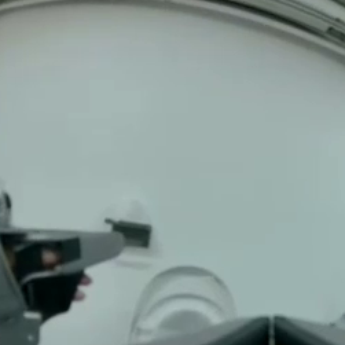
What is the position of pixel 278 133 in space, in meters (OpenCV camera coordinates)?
(0.533, -0.225, 1.004)

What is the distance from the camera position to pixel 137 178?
3.268 feet

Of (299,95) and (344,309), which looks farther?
(299,95)

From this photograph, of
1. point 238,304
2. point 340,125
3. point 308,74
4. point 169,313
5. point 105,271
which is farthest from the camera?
point 308,74

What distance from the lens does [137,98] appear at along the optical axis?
113.5 cm

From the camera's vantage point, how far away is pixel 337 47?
109.6 cm

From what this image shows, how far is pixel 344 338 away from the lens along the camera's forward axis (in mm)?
44

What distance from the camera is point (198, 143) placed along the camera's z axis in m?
1.02

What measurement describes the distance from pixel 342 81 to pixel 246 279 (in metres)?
1.50

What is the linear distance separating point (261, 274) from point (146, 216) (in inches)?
22.56

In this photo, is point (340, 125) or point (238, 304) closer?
point (238, 304)

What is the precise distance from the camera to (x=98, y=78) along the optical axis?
1203 millimetres

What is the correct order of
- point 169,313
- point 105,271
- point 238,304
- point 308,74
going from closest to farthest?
point 169,313 → point 238,304 → point 105,271 → point 308,74

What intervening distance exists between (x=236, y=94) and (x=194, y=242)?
808 millimetres

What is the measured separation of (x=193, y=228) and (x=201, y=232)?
40 mm

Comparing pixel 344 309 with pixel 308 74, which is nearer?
pixel 344 309

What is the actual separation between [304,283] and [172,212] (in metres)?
0.71

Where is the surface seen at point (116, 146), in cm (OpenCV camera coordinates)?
(-26.4, -12.2, 105.7)

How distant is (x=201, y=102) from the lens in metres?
1.10

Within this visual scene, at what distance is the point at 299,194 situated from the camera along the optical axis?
88.4cm

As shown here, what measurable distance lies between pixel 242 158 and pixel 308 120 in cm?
49.8

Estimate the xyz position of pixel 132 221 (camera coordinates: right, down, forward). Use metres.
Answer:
(-0.160, 0.185, 0.844)

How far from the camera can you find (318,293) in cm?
70.4
